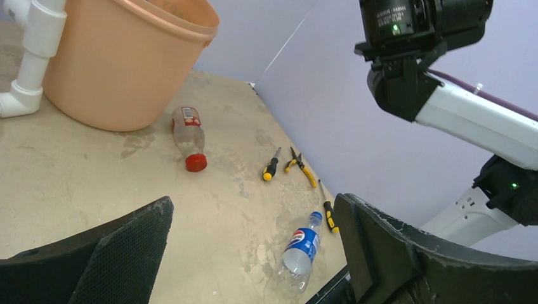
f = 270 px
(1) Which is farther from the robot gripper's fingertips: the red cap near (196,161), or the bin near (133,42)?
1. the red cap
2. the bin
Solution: 1
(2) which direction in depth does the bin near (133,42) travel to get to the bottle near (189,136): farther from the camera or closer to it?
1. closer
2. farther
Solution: 2
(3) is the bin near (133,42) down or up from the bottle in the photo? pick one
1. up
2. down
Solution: 1
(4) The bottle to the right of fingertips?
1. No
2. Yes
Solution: 1
